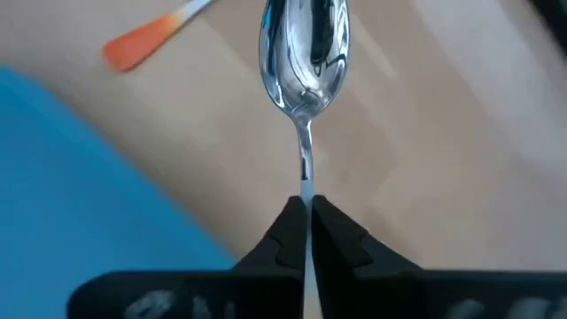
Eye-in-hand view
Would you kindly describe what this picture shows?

A black gripper holds a shiny silver spoon over a light brown surface, with a blue object at the left and a blurry orange-ended item near the top.

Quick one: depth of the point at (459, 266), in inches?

Around 9.6 in.

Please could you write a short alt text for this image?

A shiny metal spoon held upright by a black gripper above a pale brown surface.

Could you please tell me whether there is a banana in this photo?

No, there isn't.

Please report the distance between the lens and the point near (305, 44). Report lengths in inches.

Around 4.1 in.

